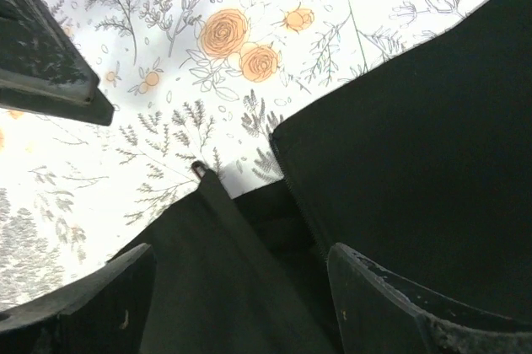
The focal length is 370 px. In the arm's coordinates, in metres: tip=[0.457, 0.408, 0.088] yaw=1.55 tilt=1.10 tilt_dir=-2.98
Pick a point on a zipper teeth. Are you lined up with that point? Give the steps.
Zipper teeth: at (272, 143)
Where the gripper would land if lowered straight down: (278, 258)
Error right in the picture ~ -0.007 m
Error up in the picture ~ 0.074 m
Picture right, in the arm's axes = (cos(yaw), sin(yaw)) = (cos(1.55), sin(1.55)) = (0.021, 1.000)
Picture up, in the arm's axes = (-sin(yaw), cos(yaw)) = (-1.000, 0.021)
Move = error right * picture right + error up * picture up = -0.007 * (0.021, 1.000) + 0.074 * (-1.000, 0.021) = (-0.074, -0.005) m
Goal = tip + move = (0.457, 0.408) + (-0.074, -0.005) = (0.383, 0.403) m
Distance to move = sqrt((-0.074)**2 + (-0.005)**2) = 0.074 m
Lined up (within 0.02 m)? 0.074 >= 0.02, so no
